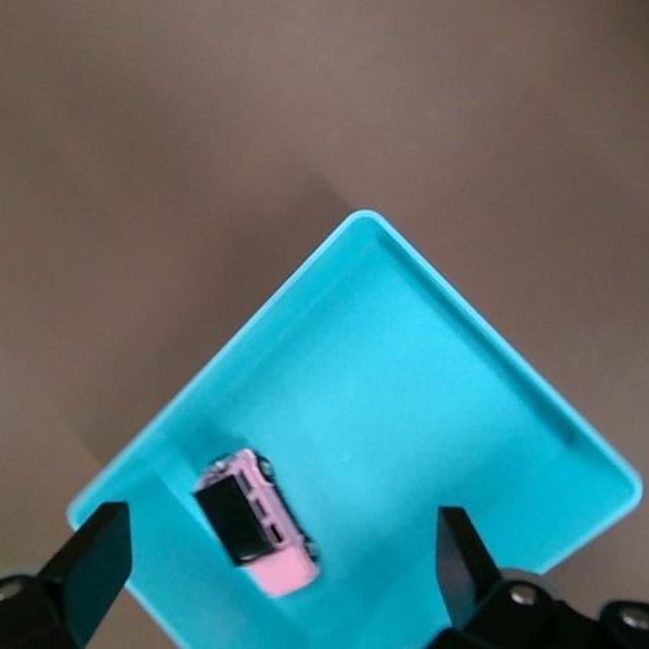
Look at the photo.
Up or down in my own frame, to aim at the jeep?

down

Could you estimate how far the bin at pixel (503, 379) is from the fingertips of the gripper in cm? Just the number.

27.7

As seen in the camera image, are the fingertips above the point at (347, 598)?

yes

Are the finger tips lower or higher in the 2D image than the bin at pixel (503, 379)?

lower

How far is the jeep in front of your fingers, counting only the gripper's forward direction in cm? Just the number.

22.9

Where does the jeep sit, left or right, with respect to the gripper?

left

